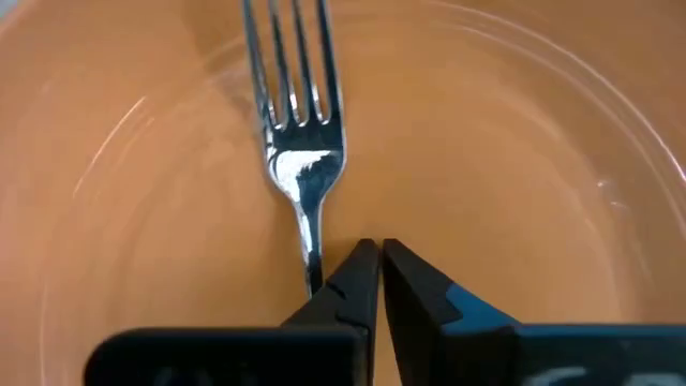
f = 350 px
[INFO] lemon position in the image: No lemon in this image.
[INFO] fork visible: YES.
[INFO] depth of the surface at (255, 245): 9 cm.
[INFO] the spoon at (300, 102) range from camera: Not in this picture.
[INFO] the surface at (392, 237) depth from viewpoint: 10 cm.
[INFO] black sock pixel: Not in view.
